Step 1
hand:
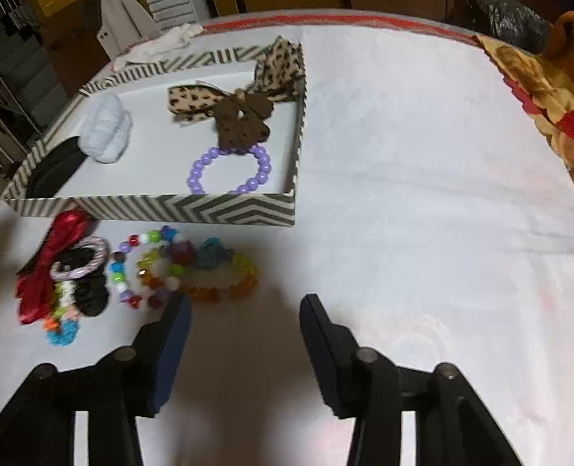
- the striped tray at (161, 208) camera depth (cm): 19
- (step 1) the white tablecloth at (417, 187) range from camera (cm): 21
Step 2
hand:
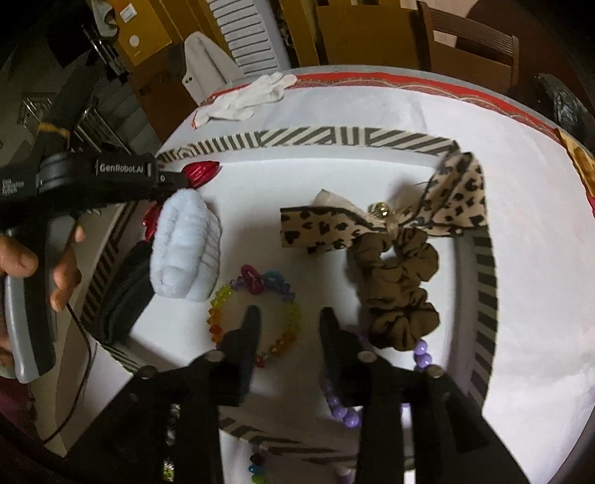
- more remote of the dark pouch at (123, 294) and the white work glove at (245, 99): white work glove
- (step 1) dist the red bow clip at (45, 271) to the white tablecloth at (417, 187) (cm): 30
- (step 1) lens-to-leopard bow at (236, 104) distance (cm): 23
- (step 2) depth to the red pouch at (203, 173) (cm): 22
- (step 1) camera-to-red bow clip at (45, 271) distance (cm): 16
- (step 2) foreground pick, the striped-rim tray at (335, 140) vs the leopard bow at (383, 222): leopard bow
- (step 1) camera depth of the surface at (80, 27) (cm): 64
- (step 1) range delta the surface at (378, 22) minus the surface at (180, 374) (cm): 25
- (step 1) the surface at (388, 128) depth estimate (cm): 24
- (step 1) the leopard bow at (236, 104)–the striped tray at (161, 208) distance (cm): 11
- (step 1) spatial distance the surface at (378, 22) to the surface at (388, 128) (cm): 33
